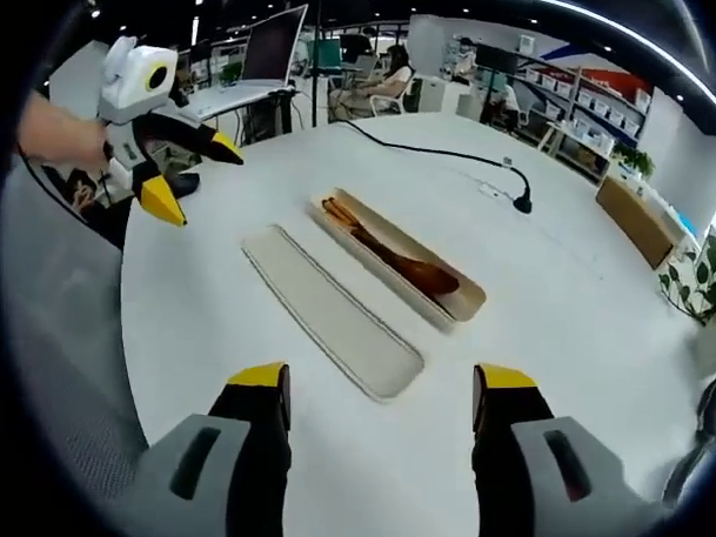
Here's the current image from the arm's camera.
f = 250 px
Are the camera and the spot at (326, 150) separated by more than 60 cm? nope
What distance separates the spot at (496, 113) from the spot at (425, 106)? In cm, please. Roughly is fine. ~144 cm
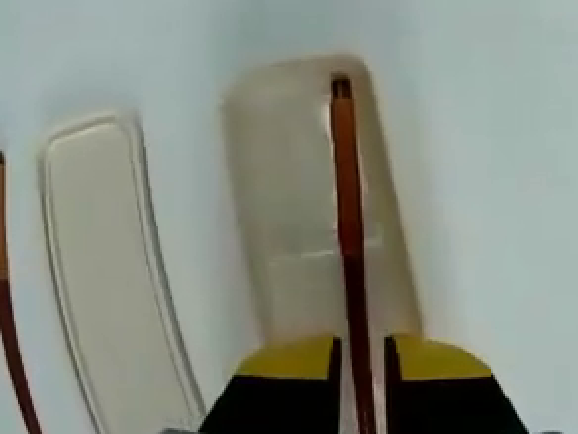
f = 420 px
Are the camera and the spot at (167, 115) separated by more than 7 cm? yep
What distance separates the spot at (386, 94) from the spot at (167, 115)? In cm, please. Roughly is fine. ~9 cm
